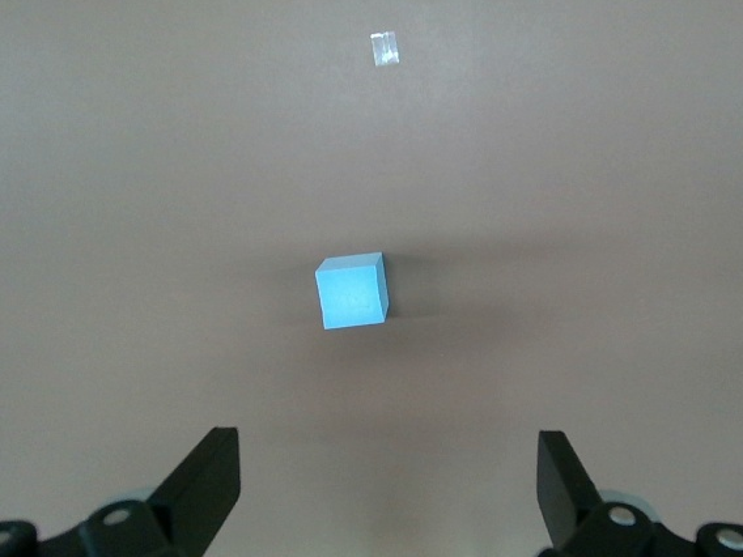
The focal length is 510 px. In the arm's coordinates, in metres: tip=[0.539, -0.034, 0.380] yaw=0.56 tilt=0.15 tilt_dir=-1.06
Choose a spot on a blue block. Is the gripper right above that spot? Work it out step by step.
Blue block: at (349, 281)
Where the gripper would land: (415, 220)
Offset right in the image ≈ -0.063 m
Offset up in the image ≈ -0.048 m
Image right, in the arm's axes = (cos(yaw), sin(yaw)) = (cos(0.56), sin(0.56)) = (0.847, 0.531)
Image up, in the arm's axes = (-sin(yaw), cos(yaw)) = (-0.531, 0.847)
Move = offset right × image right + offset up × image up = -0.063 × (0.847, 0.531) + (-0.048) × (-0.531, 0.847) = (-0.028, -0.074) m
New position = tip + move = (0.539, -0.034) + (-0.028, -0.074) = (0.511, -0.108) m
Length of the move = √((-0.028)² + (-0.074)²) = 0.079 m
Lined up (within 0.02 m)? 0.079 ≥ 0.02, so no
